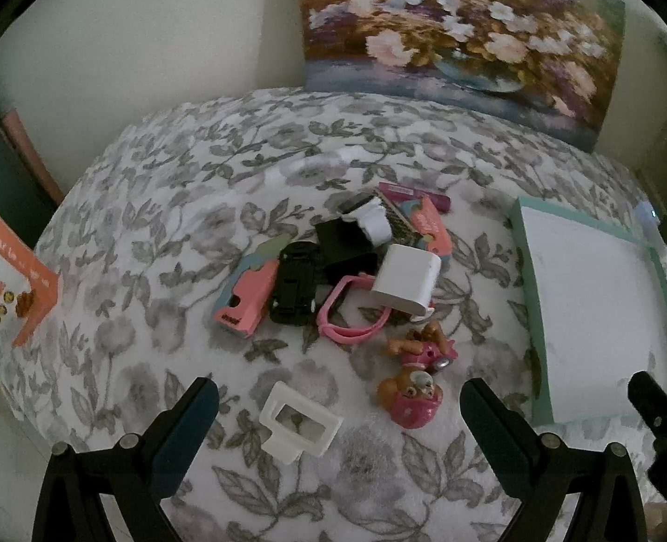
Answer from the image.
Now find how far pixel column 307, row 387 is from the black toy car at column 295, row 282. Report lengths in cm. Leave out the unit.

8.2

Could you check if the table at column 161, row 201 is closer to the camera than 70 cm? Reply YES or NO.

YES

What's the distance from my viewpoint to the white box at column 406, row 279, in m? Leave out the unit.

0.198

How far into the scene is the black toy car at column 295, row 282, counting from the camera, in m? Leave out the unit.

0.224

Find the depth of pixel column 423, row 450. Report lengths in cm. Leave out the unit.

17.2

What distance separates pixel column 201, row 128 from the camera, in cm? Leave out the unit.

43.7

